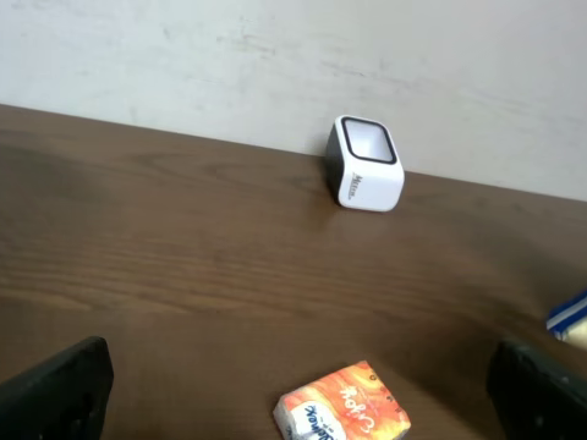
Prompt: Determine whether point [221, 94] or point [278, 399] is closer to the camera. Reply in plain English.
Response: Comparing point [221, 94] with point [278, 399], the nearer to the camera is point [278, 399].

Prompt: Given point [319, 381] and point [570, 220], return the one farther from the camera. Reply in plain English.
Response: Of point [319, 381] and point [570, 220], the camera is farther from point [570, 220].

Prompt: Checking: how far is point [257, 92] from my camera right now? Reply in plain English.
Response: The camera sees point [257, 92] at a depth of 560mm.

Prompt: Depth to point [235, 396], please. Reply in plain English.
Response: Looking through the camera, point [235, 396] is about 265mm away.

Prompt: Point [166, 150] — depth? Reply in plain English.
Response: The distance from the camera to point [166, 150] is 521mm.

